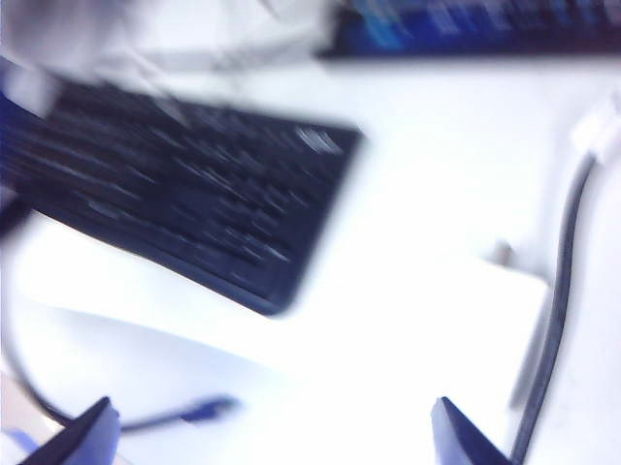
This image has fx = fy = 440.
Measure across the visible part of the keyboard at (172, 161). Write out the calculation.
Actual span ≈ 14.1 cm
Opposite edges: (155, 261), (183, 101)
Apparent span = √((183 − 155)² + (261 − 101)²) = 162 px
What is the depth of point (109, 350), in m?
0.38
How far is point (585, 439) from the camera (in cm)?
21.0
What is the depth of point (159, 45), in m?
0.46
